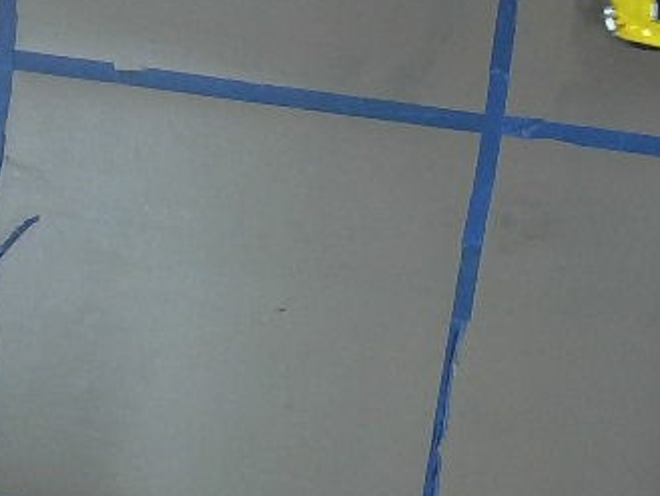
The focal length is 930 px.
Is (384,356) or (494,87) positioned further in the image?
(384,356)

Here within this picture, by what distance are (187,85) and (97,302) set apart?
0.123 metres

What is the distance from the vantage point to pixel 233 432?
19.86 inches

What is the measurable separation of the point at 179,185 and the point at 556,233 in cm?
19.5

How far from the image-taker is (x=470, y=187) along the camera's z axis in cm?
46.8

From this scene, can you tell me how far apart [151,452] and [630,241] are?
0.277 metres

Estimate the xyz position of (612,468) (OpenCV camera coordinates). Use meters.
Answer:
(0.151, 0.118, 0.491)

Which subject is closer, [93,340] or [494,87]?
[494,87]

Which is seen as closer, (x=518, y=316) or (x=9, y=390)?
(x=518, y=316)

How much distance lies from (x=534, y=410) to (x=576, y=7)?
210 millimetres

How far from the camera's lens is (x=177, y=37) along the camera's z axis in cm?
46.5

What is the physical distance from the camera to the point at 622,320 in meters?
0.475

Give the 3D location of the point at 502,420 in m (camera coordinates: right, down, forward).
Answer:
(0.092, 0.092, 0.491)

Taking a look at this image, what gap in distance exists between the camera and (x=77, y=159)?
18.98 inches

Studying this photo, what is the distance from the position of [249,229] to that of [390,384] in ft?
0.360

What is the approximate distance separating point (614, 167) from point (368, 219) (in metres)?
0.128

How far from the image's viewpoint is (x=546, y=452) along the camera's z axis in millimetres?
493

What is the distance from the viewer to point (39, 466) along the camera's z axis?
0.517 meters

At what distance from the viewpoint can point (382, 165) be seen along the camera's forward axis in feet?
1.540

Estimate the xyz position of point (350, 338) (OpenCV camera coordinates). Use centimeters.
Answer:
(1.1, 4.7, 48.9)

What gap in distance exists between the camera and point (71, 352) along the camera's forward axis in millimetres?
503
